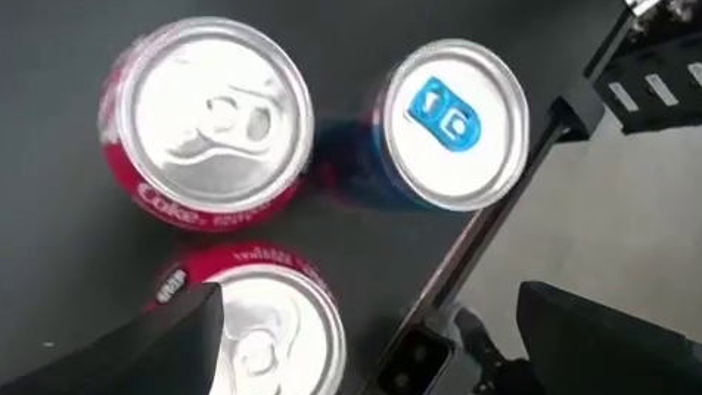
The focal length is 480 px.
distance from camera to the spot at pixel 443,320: 11.3 inches
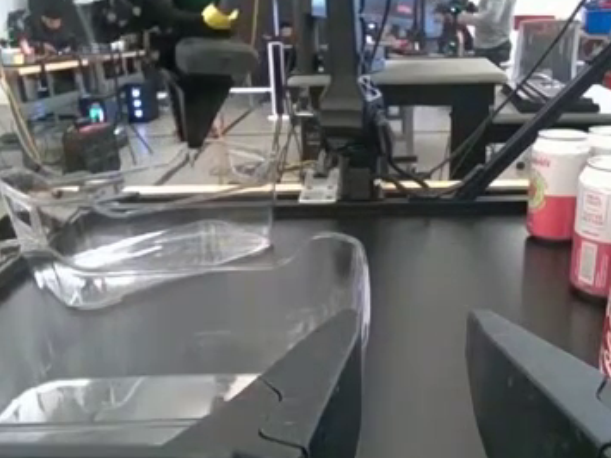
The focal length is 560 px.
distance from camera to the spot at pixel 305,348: 3.3 inches
